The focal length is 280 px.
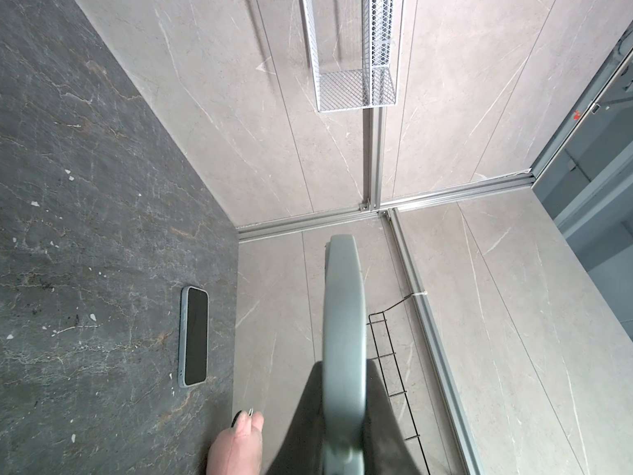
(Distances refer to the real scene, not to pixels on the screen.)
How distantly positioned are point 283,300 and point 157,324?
0.38 metres

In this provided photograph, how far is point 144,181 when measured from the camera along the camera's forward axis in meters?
0.46

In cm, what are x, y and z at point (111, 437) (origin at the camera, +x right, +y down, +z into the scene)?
(-22.0, 20.3, 33.8)

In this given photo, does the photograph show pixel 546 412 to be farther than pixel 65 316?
Yes

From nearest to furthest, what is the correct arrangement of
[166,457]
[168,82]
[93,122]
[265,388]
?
[93,122] → [166,457] → [168,82] → [265,388]

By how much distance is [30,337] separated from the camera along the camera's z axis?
0.28 meters

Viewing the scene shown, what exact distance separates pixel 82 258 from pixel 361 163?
1.866ft

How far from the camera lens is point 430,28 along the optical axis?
1.479 feet

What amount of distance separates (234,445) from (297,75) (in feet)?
2.00

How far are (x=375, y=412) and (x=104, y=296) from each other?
387 millimetres

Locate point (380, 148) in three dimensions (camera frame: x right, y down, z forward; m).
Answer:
(0.155, -0.201, 0.635)

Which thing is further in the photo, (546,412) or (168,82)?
(546,412)

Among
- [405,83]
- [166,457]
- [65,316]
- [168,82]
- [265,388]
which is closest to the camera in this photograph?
[65,316]

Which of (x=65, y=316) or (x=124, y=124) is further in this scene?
(x=124, y=124)

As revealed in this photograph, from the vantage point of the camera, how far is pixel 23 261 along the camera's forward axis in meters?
0.28

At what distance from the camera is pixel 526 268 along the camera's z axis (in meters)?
0.71

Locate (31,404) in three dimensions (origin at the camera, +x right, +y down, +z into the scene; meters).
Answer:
(-0.239, 0.132, 0.270)

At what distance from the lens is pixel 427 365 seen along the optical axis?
645 millimetres

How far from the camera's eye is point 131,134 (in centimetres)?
44.4

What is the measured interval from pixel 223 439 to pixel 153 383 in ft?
0.56

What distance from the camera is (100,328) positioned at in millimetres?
345

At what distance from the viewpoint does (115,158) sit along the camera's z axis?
0.40 metres

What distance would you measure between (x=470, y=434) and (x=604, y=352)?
38.1cm
